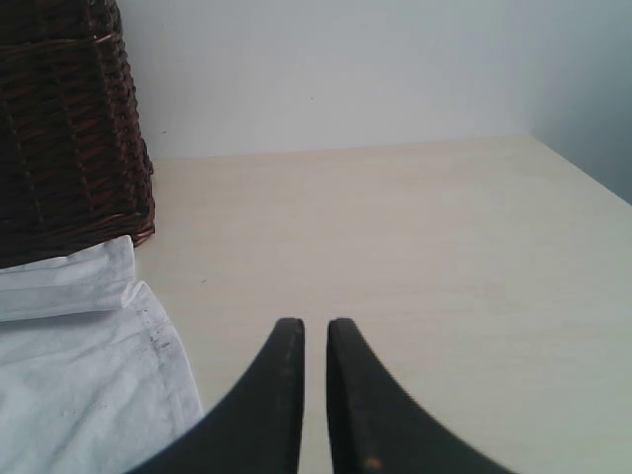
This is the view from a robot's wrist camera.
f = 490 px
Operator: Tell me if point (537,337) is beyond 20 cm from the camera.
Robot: yes
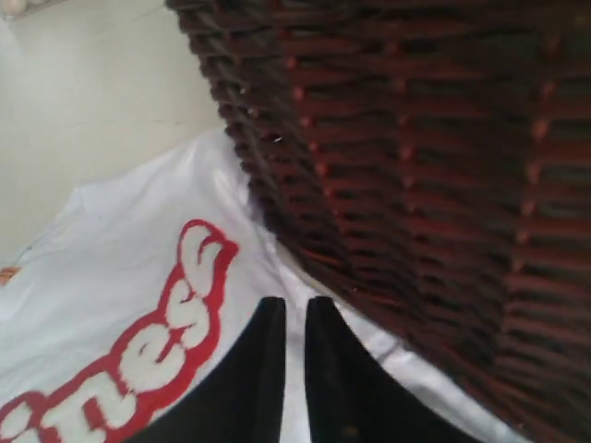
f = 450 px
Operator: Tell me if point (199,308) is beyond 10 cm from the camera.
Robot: yes
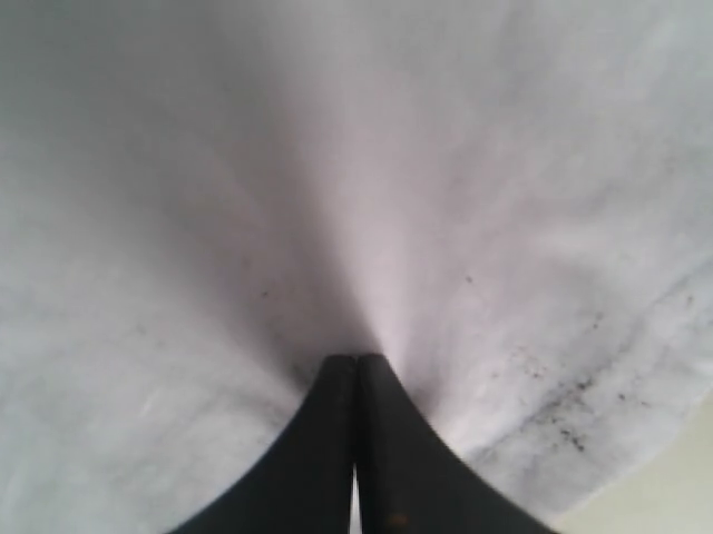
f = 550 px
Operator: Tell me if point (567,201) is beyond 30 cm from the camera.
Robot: no
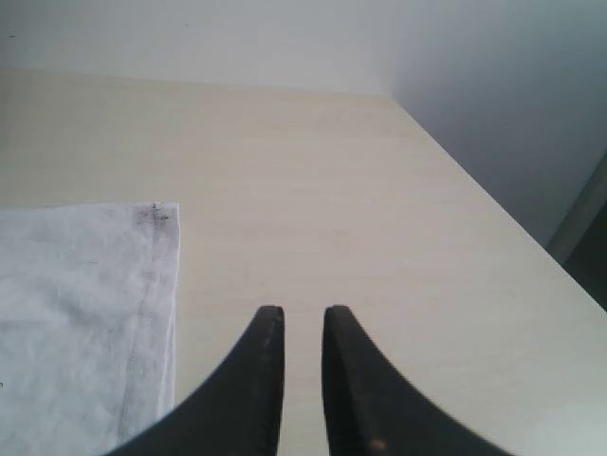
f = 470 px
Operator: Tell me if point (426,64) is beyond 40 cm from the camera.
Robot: yes
